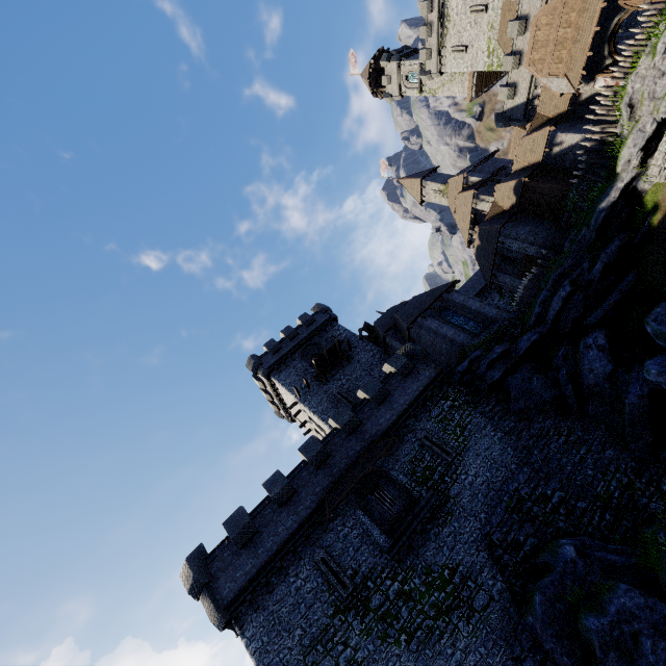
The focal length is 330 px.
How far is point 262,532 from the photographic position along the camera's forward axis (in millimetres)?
19438

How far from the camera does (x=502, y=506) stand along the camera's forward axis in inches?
715

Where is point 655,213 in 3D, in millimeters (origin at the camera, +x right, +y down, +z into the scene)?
(18513, -6849, 19141)

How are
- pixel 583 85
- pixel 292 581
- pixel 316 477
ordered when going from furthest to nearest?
1. pixel 583 85
2. pixel 316 477
3. pixel 292 581

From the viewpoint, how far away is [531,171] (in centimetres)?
2947

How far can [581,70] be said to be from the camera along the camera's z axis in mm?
23984

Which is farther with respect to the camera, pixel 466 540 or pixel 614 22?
pixel 614 22

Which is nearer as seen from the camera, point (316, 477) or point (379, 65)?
point (316, 477)

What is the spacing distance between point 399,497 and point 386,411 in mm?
5449

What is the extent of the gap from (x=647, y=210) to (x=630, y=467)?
14.7 metres

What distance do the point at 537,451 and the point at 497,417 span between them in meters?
2.79

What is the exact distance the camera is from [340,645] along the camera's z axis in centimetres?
1581

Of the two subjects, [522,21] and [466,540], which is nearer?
[466,540]

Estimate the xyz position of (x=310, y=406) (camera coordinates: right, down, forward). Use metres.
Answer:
(-2.12, 6.96, 31.61)

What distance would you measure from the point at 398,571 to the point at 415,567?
3.09 ft

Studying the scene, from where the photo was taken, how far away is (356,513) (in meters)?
19.5

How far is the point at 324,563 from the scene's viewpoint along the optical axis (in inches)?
712

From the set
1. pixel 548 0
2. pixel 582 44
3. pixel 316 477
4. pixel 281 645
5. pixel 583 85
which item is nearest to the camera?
pixel 281 645

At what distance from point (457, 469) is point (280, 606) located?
478 inches

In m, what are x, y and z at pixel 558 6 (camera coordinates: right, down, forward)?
(15.85, -22.95, 23.42)

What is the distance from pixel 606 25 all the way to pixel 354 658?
40545 mm

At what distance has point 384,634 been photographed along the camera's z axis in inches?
622

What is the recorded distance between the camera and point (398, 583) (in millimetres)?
16984
